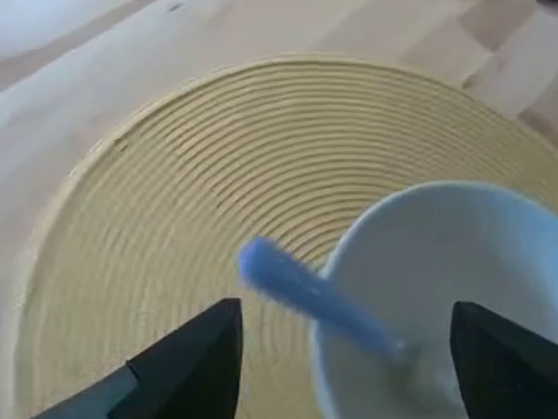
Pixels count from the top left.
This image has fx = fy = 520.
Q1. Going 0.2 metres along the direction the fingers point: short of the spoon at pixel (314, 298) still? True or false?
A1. False

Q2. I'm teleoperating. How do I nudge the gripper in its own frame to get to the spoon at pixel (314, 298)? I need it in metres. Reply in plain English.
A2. Shift 0.008 metres left, 0.037 metres down and 0.088 metres forward.

